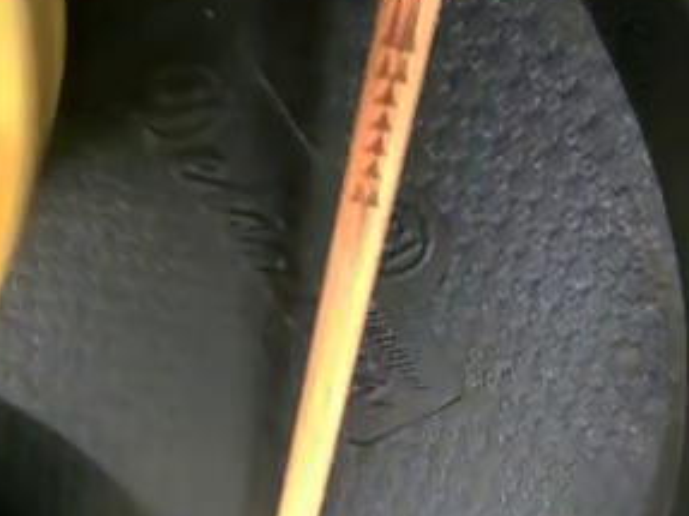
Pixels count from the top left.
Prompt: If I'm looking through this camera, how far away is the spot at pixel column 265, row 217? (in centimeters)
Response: Around 13.9 centimeters.

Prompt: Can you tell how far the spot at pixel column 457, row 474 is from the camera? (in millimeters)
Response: 159 millimeters from the camera.

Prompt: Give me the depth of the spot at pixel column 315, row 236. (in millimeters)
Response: I'd estimate 140 millimeters.

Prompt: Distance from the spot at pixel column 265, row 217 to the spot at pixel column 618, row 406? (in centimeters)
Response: That's roughly 7.9 centimeters.

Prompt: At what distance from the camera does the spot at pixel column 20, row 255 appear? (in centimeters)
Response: Its depth is about 14.2 centimeters.

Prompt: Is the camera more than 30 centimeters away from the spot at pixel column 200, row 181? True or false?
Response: false

